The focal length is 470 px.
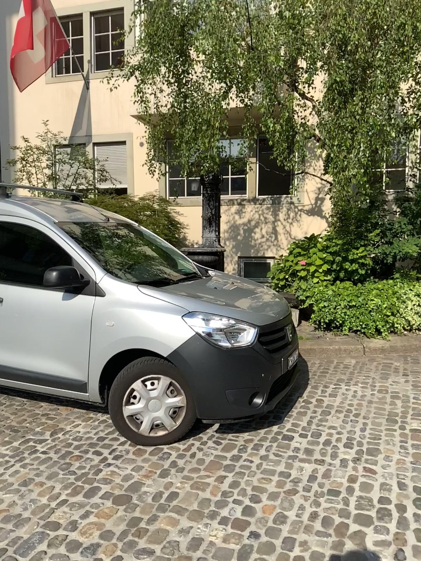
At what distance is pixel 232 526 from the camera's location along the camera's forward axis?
90.4 inches

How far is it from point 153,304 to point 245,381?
0.79 m

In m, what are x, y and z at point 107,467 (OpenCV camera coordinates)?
(-0.64, 1.15, 2.85)

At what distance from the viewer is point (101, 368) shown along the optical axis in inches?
125

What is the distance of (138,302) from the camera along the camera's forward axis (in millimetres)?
3176

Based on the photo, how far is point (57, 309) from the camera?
3.35m

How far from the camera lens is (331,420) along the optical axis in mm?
3477

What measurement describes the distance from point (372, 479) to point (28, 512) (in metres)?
1.90

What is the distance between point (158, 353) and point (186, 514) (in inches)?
39.9

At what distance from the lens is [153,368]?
309 cm

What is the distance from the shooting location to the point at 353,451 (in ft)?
9.91

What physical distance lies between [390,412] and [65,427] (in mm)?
2471

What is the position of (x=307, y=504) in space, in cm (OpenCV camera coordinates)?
(50, 119, 246)

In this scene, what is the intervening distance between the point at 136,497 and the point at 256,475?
27.9 inches

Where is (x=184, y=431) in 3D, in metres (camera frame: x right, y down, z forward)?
(-0.19, 1.05, 3.20)

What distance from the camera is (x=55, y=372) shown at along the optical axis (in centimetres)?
343

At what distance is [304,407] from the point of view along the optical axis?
12.1ft

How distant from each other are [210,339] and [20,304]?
153 cm
